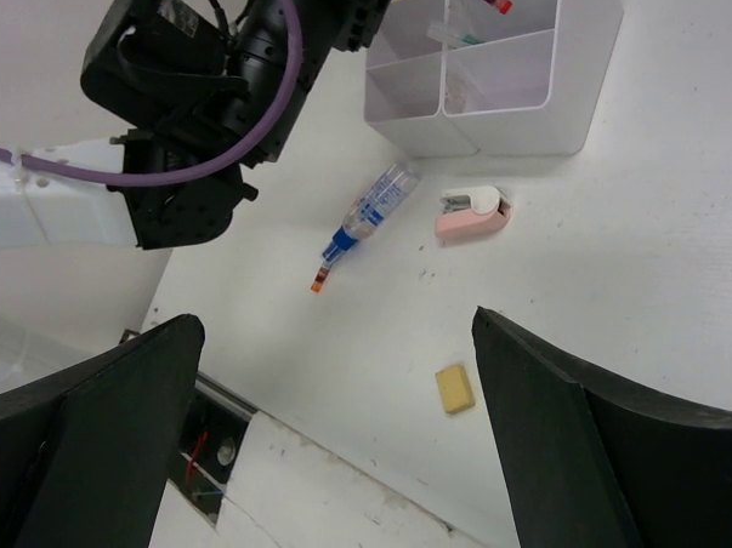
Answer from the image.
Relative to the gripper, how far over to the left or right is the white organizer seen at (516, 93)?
right 14.6 centimetres
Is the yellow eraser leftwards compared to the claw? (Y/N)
N
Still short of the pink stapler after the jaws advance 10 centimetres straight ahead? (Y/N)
Y
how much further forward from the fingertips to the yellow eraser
8.2 centimetres
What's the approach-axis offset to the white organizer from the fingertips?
28.8 centimetres
